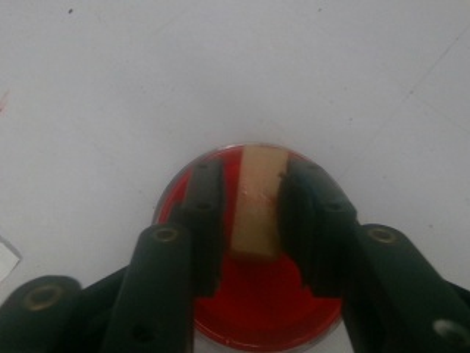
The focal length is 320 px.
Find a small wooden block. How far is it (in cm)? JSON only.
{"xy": [256, 246], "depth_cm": 8.9}
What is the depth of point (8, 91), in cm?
14.9
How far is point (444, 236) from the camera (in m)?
0.139
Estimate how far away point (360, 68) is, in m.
0.168
